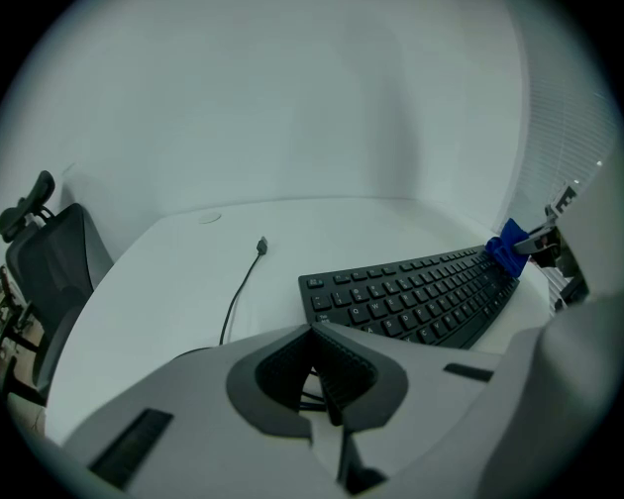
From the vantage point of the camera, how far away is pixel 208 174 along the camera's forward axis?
327mm

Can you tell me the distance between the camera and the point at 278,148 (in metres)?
0.344

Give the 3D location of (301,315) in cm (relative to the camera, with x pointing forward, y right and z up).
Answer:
(14.4, -1.1, -6.7)

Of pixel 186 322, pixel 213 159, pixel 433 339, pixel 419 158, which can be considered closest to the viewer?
pixel 433 339

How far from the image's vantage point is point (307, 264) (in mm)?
204

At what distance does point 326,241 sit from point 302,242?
41 mm

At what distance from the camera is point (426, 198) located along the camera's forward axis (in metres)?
0.551

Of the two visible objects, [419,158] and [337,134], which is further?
[419,158]

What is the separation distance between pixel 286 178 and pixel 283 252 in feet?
0.885

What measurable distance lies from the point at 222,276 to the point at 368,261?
0.206m

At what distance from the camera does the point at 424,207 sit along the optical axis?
45.3cm

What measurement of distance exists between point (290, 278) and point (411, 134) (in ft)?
2.014

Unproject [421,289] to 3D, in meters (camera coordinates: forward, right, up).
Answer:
(0.142, 0.123, -0.045)

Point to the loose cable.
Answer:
(238, 289)

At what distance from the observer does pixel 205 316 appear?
0.132 metres

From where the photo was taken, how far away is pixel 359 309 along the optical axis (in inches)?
4.78

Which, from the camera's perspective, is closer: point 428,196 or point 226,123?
point 226,123

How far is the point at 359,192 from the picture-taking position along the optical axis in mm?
472
